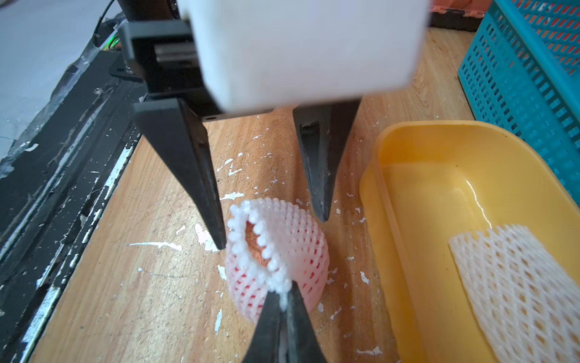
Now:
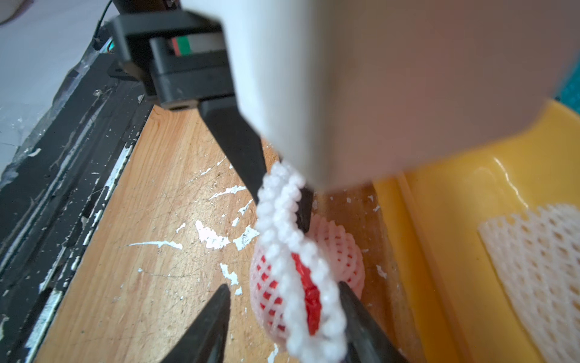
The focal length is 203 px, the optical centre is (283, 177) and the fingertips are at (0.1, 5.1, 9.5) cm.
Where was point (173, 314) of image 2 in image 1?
[172, 312]
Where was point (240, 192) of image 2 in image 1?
[238, 199]
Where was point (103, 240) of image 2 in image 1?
[103, 239]
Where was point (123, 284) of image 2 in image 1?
[122, 282]
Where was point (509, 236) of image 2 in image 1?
[473, 250]
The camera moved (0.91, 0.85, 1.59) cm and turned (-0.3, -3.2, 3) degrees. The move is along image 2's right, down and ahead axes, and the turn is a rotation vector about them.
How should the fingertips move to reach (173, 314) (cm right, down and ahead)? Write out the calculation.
Same point in image 1: (172, 312)
Lens distortion: small
Without the rotation = (172, 312) rotated by (0.3, 3.2, -3) degrees = (194, 312)
Shift in x = 194 − 173 = 21 px
Pixels from centre = 194 − 283 = -89 px
Depth = (focal length × move right − pixels from centre × move ahead) / shift = (203 × 0.91 − (-89) × 1.59) / 21 = (184.73 − (-141.51)) / 21 = 326.24 / 21 = 15.5 cm
Right of the camera ≈ -8.3 cm
Down from the camera ≈ 9.7 cm
From the fingertips = (right, down, depth) − fingertips = (-8.3, 9.7, 15.5) − (0.1, 5.1, 9.5) = (-8.4, 4.6, 6.0) cm
Would the fingertips close on that exact spot? no
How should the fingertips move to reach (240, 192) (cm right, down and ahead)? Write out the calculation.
Same point in image 1: (238, 199)
Lens distortion: small
Without the rotation = (238, 199) rotated by (0.3, 3.2, -3) degrees = (251, 200)
Shift in x = 251 − 240 = 11 px
Pixels from centre = 251 − 283 = -32 px
Depth = (focal length × move right − pixels from centre × move ahead) / shift = (203 × 0.91 − (-32) × 1.59) / 11 = (184.73 − (-50.88)) / 11 = 235.61 / 11 = 21.4 cm
Right of the camera = (x − centre x) × depth / focal length = (240 − 283) × 21.4 / 203 = -4.5 cm
Down from the camera = (y − centre y) × depth / focal length = (192 − 177) × 21.4 / 203 = 1.6 cm
From the fingertips = (right, down, depth) − fingertips = (-4.5, 1.6, 21.4) − (0.1, 5.1, 9.5) = (-4.6, -3.5, 11.9) cm
Would the fingertips close on that exact spot? no
